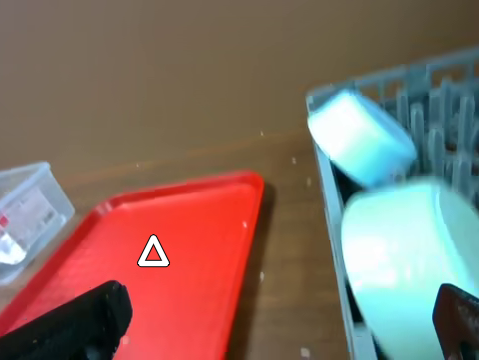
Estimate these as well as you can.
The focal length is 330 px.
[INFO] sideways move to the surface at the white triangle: 16.5 centimeters left.
